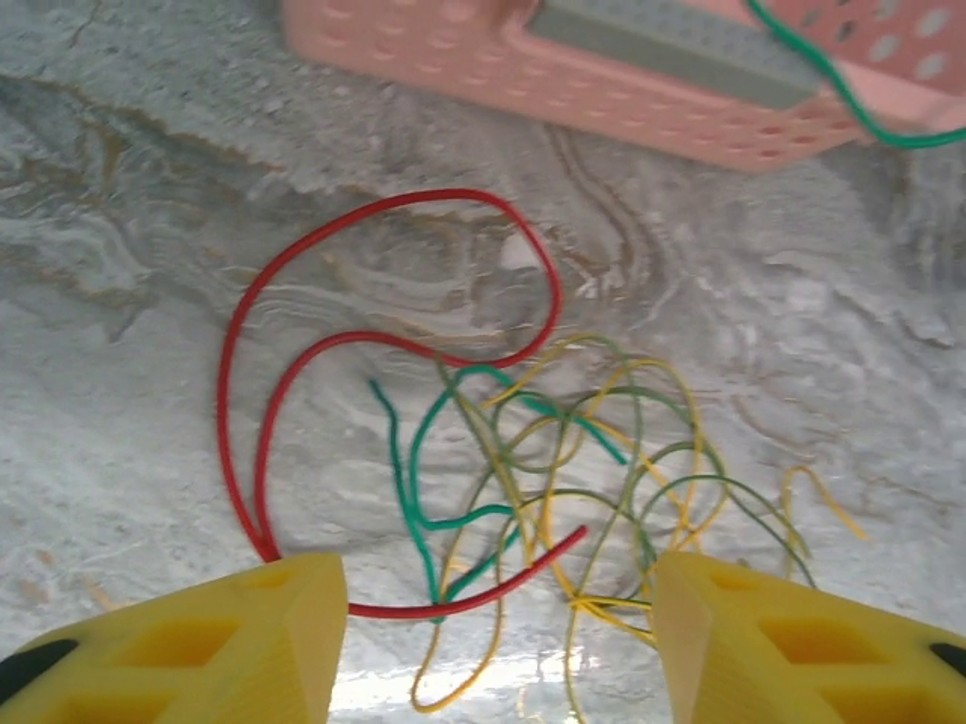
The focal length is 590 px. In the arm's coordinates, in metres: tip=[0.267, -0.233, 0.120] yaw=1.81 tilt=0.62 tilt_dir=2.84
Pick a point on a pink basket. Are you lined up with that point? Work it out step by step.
Pink basket: at (464, 49)
Going straight down, the gripper lands at: (383, 494)
Error right in the picture: about 0.014 m
Error up in the picture: about 0.129 m
Picture right, in the arm's axes = (cos(yaw), sin(yaw)) = (cos(1.81), sin(1.81)) = (-0.237, 0.972)
Picture up, in the arm's axes = (-sin(yaw), cos(yaw)) = (-0.972, -0.237)
Move = error right * picture right + error up * picture up = 0.014 * (-0.237, 0.972) + 0.129 * (-0.972, -0.237) = (-0.129, -0.017) m
Target = tip + move = (0.267, -0.233) + (-0.129, -0.017) = (0.138, -0.250) m
Distance to move = sqrt((-0.129)^2 + (-0.017)^2) = 0.130 m
Lined up (within 0.02 m)? 0.130 >= 0.02, so no
